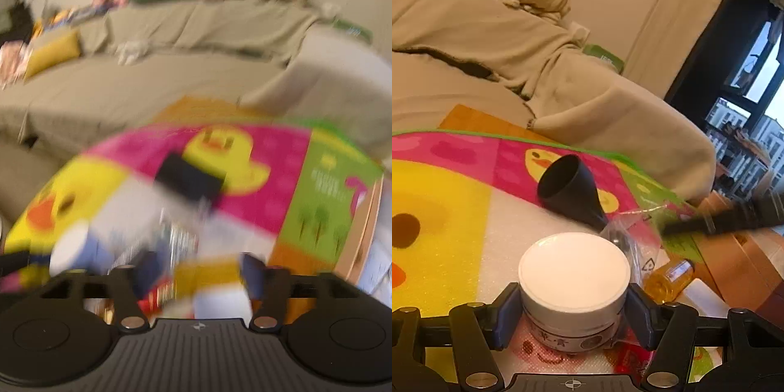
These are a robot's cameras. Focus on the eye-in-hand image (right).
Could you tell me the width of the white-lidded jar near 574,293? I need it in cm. The white-lidded jar near 574,293: about 4.3 centimeters.
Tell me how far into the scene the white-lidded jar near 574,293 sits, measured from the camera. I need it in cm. About 12.3 centimeters.
